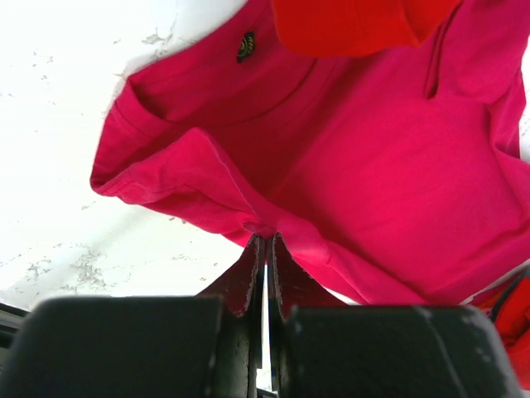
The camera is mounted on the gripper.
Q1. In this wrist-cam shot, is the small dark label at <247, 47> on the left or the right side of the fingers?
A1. left

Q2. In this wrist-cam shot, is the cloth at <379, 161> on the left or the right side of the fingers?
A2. right

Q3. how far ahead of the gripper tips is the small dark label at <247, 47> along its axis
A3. approximately 0.141 m

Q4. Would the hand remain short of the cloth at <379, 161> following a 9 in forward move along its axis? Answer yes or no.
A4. no

